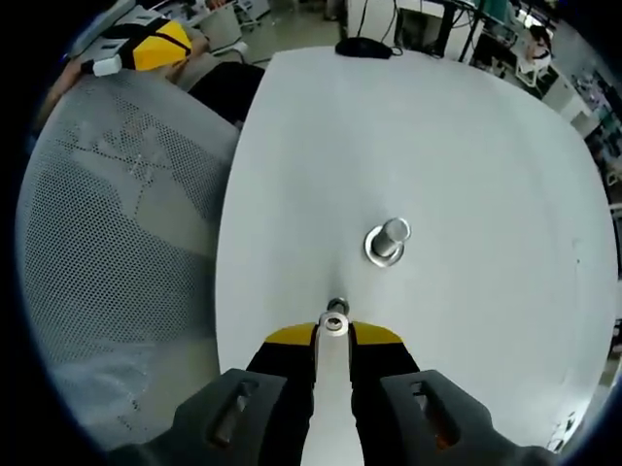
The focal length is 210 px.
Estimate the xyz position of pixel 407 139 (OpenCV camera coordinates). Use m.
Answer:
(0.103, -0.117, 0.223)

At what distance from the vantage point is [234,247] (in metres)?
0.205

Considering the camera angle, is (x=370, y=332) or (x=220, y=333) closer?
(x=370, y=332)

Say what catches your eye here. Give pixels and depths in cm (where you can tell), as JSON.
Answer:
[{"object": "small metal washer", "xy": [335, 323], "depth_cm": 12.5}, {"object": "grey mesh chair", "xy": [117, 243]}]

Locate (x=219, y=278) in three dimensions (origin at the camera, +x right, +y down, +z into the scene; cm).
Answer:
(-11.4, 4.8, 19.7)

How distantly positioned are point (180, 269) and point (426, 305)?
0.275 m

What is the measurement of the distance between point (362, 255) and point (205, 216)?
20.0cm

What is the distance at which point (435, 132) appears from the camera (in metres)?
0.224

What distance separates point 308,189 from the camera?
21.4cm

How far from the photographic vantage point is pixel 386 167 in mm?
214

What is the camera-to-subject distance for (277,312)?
0.184m

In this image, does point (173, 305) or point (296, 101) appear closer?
point (173, 305)

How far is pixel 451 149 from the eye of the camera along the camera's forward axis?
21.6 cm

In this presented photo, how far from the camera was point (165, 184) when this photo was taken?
17.8 cm

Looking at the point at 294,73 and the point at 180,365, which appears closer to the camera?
the point at 180,365

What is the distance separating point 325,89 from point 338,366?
358 millimetres

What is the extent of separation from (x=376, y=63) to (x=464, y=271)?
1.224 feet

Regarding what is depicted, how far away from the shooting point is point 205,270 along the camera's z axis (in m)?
0.232
